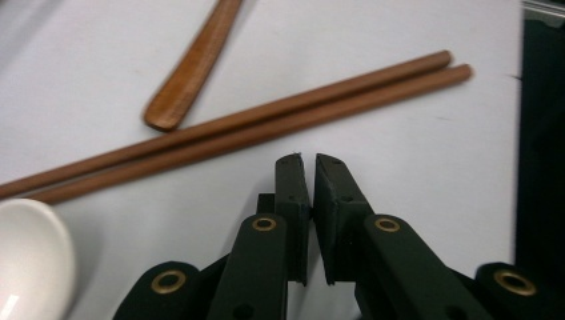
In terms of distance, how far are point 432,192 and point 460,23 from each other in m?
0.096

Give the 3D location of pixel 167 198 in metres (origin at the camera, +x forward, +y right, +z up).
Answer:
(0.116, -0.046, -0.015)

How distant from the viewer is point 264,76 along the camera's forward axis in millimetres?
137

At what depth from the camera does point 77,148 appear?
0.124 metres

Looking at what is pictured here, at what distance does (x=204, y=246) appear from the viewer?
109 mm

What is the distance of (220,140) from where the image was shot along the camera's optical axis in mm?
119

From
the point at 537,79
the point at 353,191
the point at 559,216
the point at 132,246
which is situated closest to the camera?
the point at 353,191

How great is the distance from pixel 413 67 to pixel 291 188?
0.091 metres

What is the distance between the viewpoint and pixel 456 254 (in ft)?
0.356

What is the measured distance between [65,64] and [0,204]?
0.255 feet

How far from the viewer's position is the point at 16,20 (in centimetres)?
15.0

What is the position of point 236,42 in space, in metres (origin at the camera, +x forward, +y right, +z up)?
(0.145, -0.023, 0.059)

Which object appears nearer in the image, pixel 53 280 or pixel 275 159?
pixel 53 280

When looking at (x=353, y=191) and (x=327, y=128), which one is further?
(x=327, y=128)

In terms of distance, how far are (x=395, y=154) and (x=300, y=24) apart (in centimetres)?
8.2

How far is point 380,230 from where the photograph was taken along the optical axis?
0.067m

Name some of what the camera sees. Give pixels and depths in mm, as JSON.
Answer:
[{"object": "chopsticks", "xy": [267, 126], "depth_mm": 122}]

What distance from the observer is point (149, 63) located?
0.460ft
